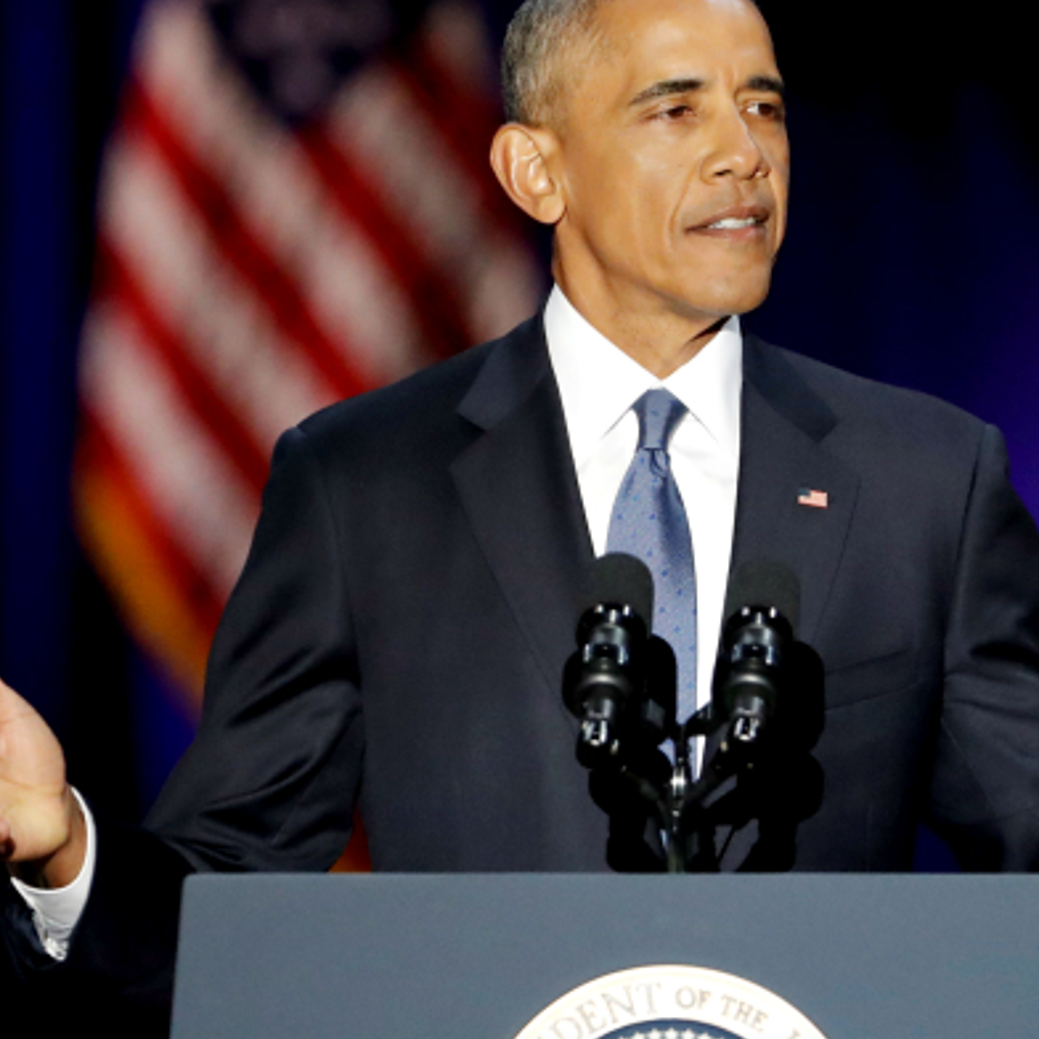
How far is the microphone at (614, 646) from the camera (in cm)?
1022.3
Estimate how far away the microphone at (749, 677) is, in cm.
1022.6
